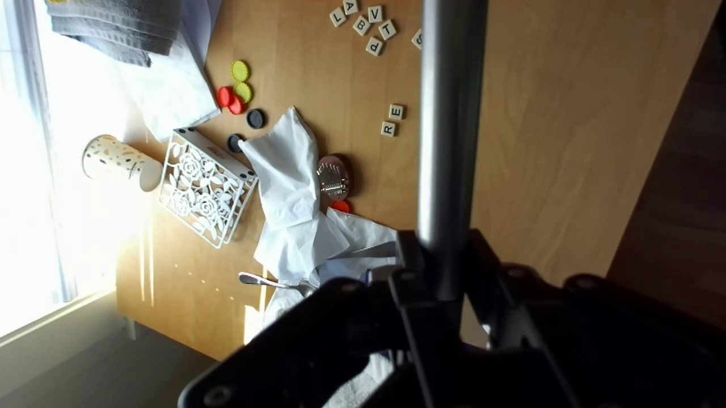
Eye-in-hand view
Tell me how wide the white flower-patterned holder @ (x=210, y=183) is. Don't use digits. one hundred fifty-nine millimetres
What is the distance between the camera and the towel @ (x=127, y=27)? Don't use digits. five hundred seventy-six millimetres
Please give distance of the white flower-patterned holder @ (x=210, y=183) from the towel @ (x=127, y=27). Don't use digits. two hundred forty-nine millimetres
